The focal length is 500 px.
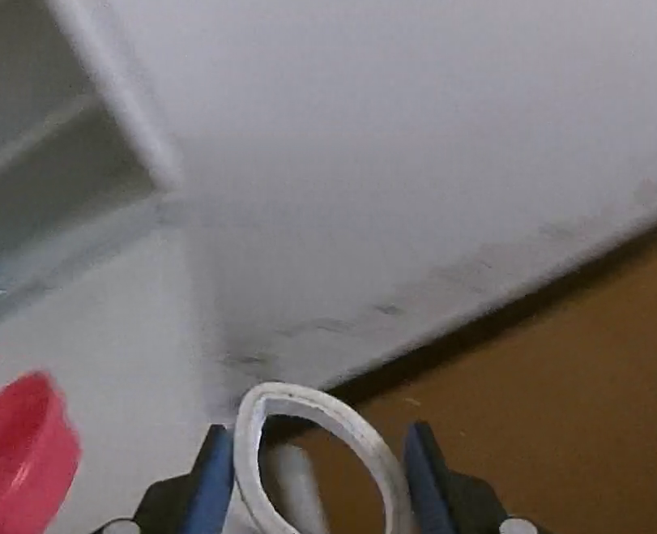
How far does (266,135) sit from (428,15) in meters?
0.28

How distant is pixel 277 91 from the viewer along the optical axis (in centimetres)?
64.3

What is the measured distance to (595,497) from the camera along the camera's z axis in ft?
2.38

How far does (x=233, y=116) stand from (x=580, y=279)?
84.2cm

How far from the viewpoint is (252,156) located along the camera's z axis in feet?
2.27

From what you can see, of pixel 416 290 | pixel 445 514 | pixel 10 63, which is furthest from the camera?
pixel 416 290

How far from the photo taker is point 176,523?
77mm

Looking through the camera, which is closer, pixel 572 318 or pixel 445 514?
pixel 445 514

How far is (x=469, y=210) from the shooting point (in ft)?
2.85

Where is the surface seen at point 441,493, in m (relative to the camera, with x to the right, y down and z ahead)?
(0.022, 0.043, 0.087)

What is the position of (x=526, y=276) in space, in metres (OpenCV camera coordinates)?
(0.426, 0.014, 1.025)

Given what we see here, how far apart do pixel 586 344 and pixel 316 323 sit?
1.856 ft

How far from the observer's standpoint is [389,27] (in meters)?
0.63

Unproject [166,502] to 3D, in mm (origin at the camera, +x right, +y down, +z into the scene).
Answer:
(-31, 44, 84)

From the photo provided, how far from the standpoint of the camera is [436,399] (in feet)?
3.22

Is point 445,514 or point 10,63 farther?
point 10,63

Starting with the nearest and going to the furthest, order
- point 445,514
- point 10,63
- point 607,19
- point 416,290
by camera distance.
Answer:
point 445,514
point 10,63
point 607,19
point 416,290

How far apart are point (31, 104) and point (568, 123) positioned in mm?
845

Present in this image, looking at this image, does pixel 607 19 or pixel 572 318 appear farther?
pixel 572 318

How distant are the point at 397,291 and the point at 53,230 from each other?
608 millimetres

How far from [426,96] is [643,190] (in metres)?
0.63

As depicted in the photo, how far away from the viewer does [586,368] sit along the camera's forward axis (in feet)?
3.00

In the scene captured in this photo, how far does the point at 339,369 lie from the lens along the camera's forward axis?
103.4cm
